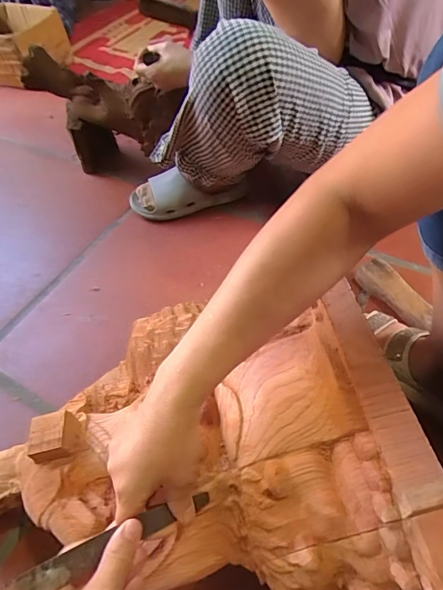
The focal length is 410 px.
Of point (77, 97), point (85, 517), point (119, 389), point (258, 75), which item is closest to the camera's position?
point (85, 517)

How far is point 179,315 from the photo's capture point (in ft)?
1.689

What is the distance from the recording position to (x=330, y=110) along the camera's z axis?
0.549 metres

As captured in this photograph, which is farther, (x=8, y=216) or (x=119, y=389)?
(x=8, y=216)

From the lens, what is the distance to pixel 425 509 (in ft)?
0.955

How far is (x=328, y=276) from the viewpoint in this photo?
1.062 feet

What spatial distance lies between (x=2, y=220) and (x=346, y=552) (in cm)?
87.4

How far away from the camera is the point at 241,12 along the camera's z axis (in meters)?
0.811

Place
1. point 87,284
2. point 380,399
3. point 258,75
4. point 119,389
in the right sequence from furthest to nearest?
point 87,284 > point 119,389 > point 258,75 > point 380,399

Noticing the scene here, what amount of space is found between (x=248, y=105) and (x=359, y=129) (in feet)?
0.711

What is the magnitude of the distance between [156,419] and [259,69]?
384 millimetres

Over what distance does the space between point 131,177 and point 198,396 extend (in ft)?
2.490

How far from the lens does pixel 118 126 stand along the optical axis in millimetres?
853

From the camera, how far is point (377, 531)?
312 millimetres

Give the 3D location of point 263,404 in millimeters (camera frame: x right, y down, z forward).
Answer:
(39, 103, 386)

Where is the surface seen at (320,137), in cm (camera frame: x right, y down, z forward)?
(14.0, -22.2, 57.9)

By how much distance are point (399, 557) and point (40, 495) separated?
0.325m

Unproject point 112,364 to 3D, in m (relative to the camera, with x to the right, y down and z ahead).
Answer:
(-0.175, 0.111, 0.663)

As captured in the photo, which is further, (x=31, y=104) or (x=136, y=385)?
(x=31, y=104)

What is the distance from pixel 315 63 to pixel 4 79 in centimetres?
112.4

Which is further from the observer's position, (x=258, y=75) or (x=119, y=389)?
(x=119, y=389)

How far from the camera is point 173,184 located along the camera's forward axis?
33.00 inches

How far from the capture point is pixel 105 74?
1.325m
